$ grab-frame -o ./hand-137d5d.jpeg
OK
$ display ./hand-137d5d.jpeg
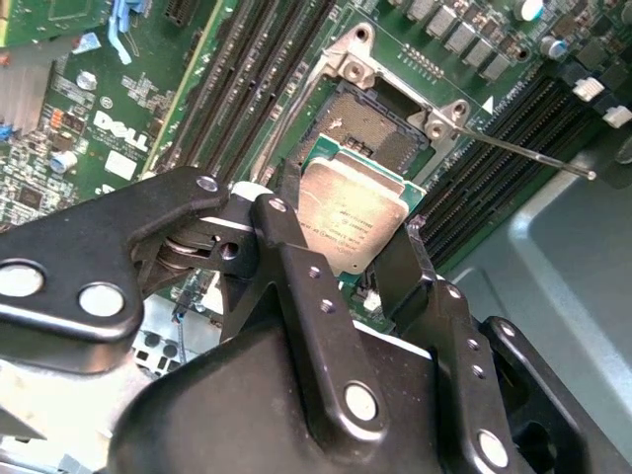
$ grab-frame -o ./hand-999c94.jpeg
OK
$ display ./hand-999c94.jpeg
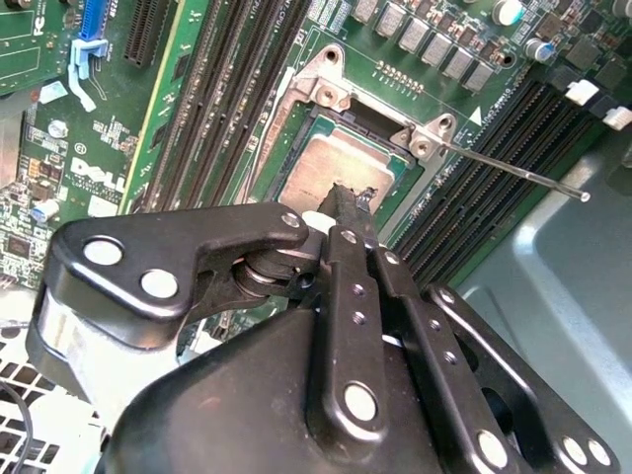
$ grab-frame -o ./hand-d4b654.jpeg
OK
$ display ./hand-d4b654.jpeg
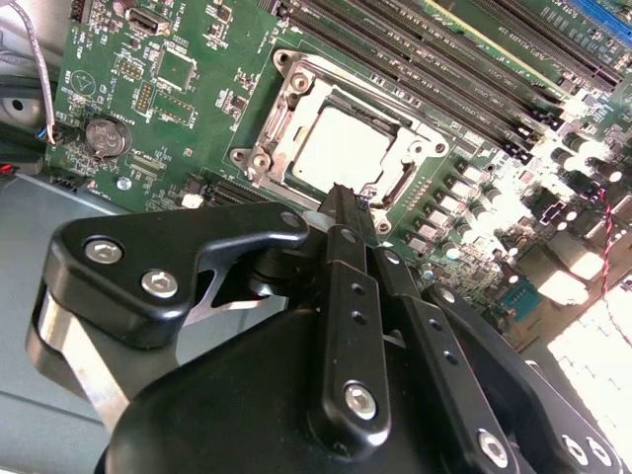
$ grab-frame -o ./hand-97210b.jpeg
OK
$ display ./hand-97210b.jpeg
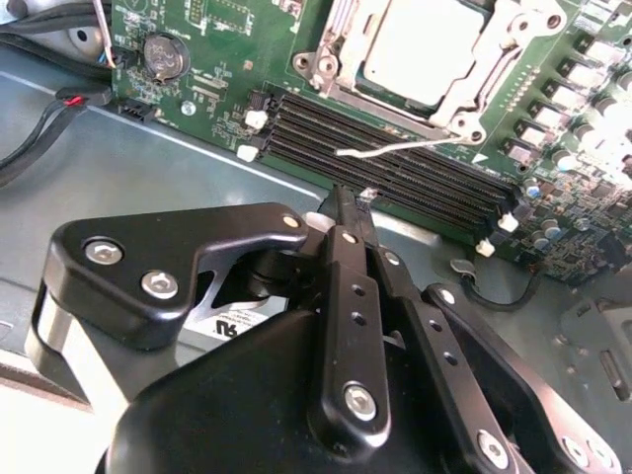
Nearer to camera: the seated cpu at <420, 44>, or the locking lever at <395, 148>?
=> It looks like the seated cpu is nearer.
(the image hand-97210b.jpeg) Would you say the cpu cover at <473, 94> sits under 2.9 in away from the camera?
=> No.
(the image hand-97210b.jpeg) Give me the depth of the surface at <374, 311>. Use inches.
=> Its depth is about 3.4 in.
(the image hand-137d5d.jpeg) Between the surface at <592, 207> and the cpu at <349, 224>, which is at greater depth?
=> The surface at <592, 207> sits farther back.
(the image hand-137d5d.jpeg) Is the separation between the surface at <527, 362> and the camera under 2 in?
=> No.
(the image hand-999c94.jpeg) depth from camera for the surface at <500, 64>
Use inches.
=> Close to 6.1 in.
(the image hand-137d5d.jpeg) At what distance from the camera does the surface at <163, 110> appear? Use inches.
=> I'd say 7.2 in.
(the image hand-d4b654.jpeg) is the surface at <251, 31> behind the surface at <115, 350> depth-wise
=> Yes.
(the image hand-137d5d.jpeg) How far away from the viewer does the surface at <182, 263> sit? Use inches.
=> Around 3.9 in.
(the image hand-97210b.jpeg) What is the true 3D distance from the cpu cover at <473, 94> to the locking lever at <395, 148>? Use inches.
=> It's about 1.8 in.
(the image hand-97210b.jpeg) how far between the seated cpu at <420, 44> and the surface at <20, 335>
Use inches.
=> They're about 7.3 in apart.
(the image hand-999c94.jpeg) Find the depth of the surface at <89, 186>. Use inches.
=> Somewhere near 7.4 in.
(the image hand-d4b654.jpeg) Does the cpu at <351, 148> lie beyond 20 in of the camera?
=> No.
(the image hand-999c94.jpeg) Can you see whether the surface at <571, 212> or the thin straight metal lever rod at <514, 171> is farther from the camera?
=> The surface at <571, 212> is the more distant one.
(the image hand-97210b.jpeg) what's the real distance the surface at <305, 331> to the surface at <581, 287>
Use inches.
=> I get 9.2 in.
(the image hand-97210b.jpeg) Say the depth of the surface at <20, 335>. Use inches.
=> About 4.7 in.
